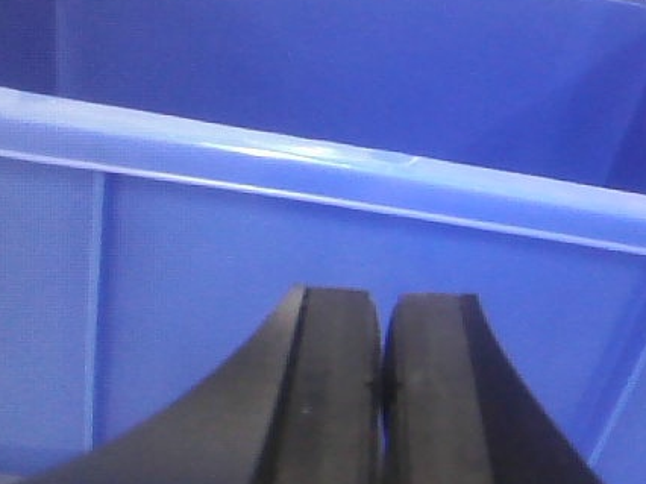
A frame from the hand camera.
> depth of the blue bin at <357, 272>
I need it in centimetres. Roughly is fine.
25 centimetres
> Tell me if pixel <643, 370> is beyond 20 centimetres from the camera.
yes
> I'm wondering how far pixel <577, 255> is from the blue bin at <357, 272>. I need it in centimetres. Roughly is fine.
8 centimetres
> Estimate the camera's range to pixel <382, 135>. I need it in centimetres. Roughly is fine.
55 centimetres
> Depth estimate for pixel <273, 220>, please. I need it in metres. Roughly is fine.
0.25 metres
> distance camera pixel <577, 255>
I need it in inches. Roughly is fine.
10 inches
